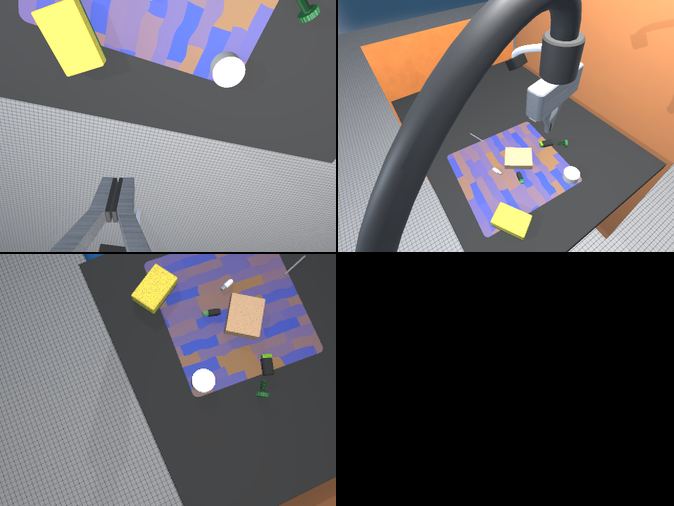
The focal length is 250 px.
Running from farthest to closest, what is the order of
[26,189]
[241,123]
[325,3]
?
1. [26,189]
2. [241,123]
3. [325,3]

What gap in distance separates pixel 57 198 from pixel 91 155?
21.88 inches

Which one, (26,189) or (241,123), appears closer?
(241,123)

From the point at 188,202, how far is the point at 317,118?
156.7 cm

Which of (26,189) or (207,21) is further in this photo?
(26,189)

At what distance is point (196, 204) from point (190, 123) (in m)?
1.584

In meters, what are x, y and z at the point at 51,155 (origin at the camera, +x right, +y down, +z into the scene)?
(-0.779, 0.195, 1.641)

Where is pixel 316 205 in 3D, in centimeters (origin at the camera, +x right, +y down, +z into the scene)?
(118.5, 64.0, 195.9)

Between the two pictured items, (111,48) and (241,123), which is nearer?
(111,48)

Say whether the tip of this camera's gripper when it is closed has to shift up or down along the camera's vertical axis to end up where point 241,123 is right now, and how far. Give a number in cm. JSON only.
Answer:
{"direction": "up", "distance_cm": 4.0}

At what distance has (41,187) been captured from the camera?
1.819 metres

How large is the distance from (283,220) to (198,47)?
211.3 centimetres

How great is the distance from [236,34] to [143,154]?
1.323 meters

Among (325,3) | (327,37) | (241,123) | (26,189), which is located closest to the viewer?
(325,3)

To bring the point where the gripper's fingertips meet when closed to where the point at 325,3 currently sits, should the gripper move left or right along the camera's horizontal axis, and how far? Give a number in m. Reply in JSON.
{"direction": "right", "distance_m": 0.268}

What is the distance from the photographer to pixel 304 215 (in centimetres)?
203.0

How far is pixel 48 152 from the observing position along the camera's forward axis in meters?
1.626

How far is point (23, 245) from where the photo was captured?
7.366ft

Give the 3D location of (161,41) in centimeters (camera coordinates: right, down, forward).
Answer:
(-1.2, -13.9, 40.1)

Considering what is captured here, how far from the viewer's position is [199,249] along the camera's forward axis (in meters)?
2.309

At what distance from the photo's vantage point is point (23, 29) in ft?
1.279

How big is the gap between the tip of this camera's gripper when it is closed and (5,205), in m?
2.262

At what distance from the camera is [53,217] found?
2021mm

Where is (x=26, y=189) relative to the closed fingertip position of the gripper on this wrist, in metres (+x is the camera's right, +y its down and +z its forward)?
(-1.025, 0.438, 1.681)

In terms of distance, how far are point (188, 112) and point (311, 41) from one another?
23.9cm

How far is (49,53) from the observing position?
41.2 centimetres

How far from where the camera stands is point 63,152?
1.632 m
